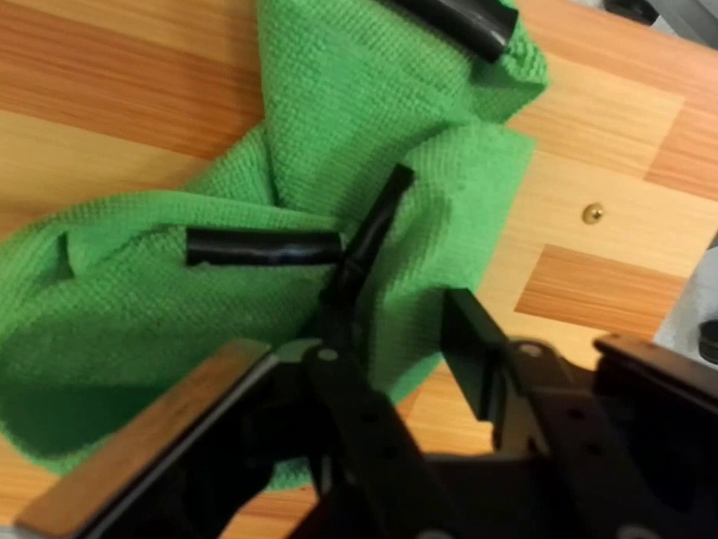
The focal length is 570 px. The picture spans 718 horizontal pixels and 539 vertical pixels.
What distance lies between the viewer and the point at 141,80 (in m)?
0.18

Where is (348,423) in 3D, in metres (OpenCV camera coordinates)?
(-0.002, 0.026, 0.096)

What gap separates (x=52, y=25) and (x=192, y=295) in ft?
0.30

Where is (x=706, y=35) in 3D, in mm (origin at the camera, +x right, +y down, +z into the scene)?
(428, -289, 743)

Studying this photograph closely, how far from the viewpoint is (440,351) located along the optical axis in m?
0.18

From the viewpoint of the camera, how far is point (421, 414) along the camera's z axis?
0.25 meters

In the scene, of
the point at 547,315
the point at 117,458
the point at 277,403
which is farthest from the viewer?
the point at 547,315

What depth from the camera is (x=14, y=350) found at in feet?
0.48

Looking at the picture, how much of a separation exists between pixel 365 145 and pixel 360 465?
116 millimetres

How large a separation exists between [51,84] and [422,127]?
0.386ft

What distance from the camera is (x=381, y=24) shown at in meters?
0.17

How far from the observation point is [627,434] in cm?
11.9

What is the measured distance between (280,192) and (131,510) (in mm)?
116

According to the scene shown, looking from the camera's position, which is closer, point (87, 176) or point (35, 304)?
point (35, 304)

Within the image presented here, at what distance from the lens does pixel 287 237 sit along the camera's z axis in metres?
0.17

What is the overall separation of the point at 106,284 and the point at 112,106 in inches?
2.43

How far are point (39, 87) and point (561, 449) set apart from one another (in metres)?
0.18

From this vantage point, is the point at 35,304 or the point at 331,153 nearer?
the point at 35,304

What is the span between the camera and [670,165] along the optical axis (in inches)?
8.85

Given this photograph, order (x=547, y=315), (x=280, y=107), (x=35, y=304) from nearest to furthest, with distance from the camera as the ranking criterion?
(x=35, y=304) < (x=280, y=107) < (x=547, y=315)

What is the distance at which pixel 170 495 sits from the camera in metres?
0.09

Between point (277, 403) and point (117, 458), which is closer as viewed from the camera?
point (117, 458)

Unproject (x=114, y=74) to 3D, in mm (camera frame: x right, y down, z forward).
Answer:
(-78, -62, 174)
